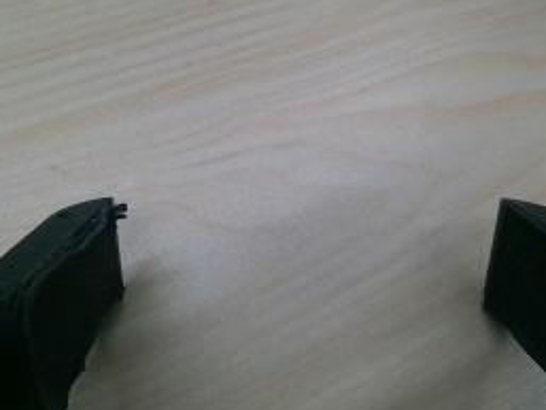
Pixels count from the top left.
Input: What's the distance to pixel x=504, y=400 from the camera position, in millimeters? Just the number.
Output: 93
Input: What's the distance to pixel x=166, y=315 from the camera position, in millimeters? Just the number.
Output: 100
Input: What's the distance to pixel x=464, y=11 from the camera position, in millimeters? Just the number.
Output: 146
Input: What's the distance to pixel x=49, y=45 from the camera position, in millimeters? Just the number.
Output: 137
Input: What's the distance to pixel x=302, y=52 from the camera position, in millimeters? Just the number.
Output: 137
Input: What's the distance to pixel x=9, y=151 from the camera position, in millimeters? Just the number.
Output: 119
